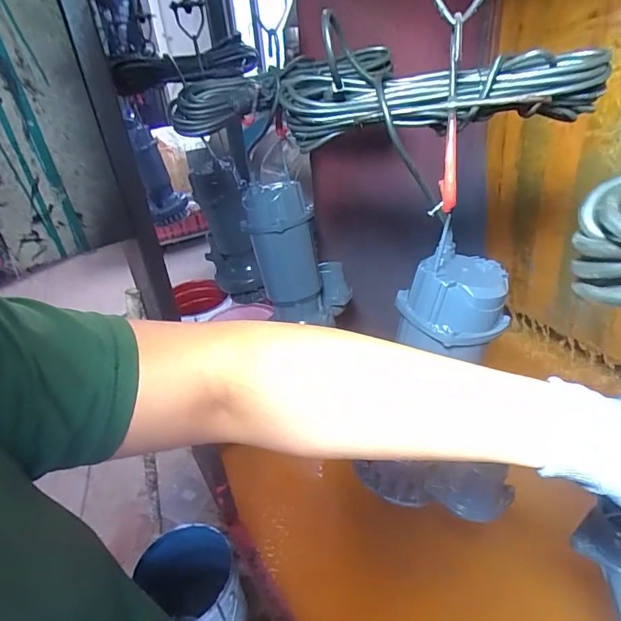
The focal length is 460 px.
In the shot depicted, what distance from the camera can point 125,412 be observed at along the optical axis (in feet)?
0.977

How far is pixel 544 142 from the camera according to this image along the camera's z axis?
1.200 metres

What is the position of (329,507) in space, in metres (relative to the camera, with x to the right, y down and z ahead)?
(0.049, 0.520, 1.207)

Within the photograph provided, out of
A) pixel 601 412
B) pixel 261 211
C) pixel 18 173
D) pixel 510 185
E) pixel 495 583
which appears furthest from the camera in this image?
pixel 510 185

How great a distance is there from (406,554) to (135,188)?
1.039 meters

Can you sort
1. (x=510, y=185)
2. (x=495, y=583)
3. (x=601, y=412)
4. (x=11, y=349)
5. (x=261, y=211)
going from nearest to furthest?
(x=11, y=349), (x=601, y=412), (x=261, y=211), (x=495, y=583), (x=510, y=185)

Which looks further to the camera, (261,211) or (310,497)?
(310,497)

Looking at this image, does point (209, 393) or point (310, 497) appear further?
point (310, 497)

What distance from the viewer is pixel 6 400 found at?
0.866 feet

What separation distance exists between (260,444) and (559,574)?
1.034 metres

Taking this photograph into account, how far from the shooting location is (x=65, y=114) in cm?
65.3

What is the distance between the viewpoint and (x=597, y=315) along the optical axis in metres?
1.323

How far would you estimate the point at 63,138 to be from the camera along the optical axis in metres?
0.662

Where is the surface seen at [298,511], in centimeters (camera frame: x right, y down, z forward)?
(-3.3, 53.6, 121.5)

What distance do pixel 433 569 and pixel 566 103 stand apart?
3.456 ft

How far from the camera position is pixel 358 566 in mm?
1141

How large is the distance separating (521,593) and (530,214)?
39.05 inches

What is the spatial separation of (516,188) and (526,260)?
0.221 m

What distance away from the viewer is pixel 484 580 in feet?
3.528

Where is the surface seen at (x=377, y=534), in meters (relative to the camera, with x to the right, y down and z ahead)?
(0.171, 0.573, 1.165)

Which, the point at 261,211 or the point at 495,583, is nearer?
the point at 261,211

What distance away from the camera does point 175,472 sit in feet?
6.440
